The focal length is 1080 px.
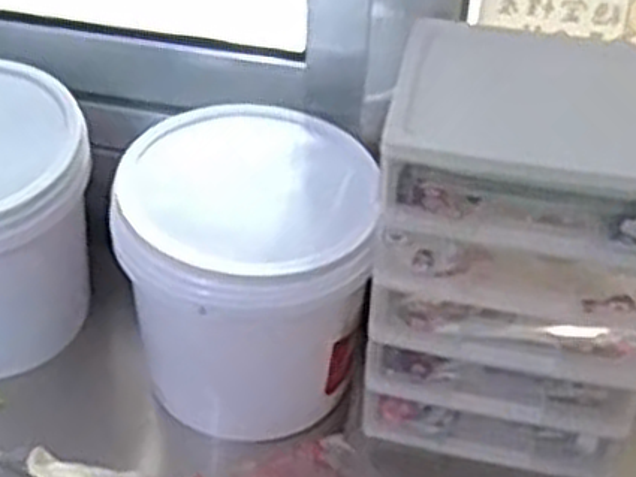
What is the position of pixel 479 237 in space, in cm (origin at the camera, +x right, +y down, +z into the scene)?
(10.3, -0.1, 70.3)

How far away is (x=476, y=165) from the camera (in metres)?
0.67

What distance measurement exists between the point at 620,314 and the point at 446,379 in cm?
14.6

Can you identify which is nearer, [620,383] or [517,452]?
[620,383]

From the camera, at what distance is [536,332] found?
75.8cm

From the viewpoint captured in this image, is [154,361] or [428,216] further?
[154,361]

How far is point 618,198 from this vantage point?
0.66 metres

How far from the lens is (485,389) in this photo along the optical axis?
80.9cm

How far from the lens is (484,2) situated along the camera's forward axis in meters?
0.79

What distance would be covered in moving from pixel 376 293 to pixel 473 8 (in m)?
0.22

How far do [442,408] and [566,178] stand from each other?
0.825 feet

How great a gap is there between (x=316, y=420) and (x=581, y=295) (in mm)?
251

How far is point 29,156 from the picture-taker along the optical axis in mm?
867

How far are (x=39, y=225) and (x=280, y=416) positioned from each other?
0.24 meters

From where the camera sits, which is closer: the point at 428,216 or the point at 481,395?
the point at 428,216

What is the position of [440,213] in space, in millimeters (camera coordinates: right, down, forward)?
(78, -16, 694)

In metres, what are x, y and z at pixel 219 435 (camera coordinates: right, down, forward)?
(-0.080, 0.159, 0.876)

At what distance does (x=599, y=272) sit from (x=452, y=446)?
0.747ft

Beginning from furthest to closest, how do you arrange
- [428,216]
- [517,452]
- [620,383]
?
[517,452], [620,383], [428,216]

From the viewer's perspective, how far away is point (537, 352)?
0.77 m

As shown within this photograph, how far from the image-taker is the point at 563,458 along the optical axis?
2.733 ft

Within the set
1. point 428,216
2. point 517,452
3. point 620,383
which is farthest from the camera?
point 517,452

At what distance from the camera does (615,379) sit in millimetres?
769
